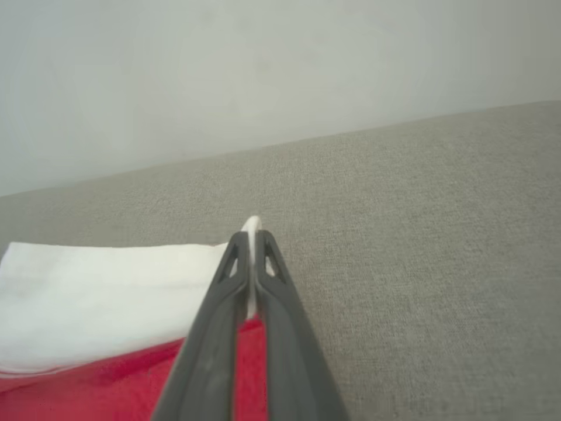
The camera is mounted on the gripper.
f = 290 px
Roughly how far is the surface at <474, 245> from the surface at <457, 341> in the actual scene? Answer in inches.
2.4 inches

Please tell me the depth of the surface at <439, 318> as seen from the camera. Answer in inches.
5.9 inches

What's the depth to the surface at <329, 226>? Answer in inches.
8.2 inches

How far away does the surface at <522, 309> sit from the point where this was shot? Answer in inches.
5.9 inches

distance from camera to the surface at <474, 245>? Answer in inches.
6.9 inches

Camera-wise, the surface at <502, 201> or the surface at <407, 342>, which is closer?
the surface at <407, 342>

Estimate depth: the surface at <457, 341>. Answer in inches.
5.6 inches

